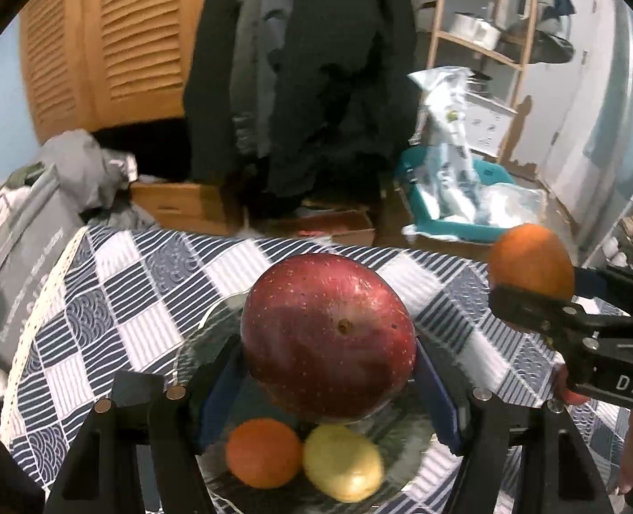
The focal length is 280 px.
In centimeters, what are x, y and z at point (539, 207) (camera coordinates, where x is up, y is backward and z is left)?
(11.7, -46.0, -49.9)

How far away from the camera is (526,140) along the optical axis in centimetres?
129.0

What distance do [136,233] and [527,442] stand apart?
0.46 m

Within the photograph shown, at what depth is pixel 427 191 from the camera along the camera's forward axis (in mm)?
566

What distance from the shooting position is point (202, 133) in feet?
1.60

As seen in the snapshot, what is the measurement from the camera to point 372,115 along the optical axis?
51.1 centimetres

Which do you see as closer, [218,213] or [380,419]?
[380,419]

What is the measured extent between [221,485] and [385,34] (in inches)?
27.19

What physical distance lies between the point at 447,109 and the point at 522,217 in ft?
1.06

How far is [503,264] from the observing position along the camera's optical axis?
0.12 m

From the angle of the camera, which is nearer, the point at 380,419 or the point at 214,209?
the point at 380,419

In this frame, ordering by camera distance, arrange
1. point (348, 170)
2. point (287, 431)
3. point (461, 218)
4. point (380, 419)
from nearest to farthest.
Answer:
point (287, 431), point (380, 419), point (461, 218), point (348, 170)

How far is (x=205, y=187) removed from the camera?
0.69 meters

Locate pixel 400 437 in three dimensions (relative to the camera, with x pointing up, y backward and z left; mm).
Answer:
(-173, -214, -79)

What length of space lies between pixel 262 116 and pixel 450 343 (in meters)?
0.47

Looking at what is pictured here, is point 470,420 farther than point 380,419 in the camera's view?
No

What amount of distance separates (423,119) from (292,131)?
23.7cm

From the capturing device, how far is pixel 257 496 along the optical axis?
17.7cm

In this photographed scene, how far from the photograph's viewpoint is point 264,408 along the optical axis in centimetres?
24.5

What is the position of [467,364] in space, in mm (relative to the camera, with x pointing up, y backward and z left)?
(-123, -263, -172)

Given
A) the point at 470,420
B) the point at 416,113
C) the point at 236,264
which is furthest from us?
the point at 416,113

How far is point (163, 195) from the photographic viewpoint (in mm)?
720

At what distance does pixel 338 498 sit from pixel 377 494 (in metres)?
0.06
